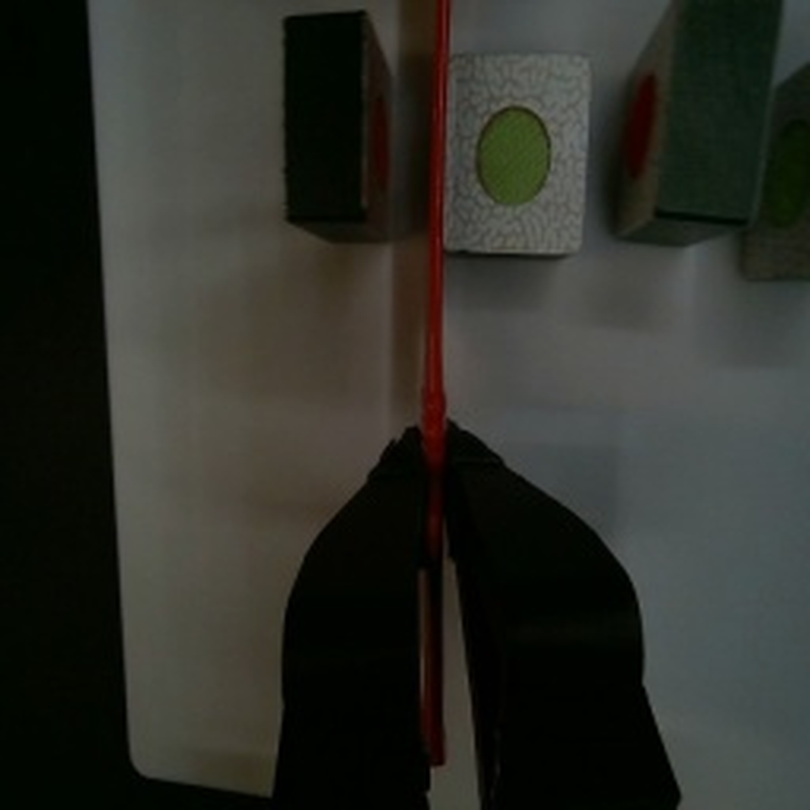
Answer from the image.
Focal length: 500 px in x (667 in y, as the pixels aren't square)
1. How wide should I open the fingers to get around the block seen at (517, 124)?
About 32 mm.
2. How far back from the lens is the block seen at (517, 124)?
About 116 mm.
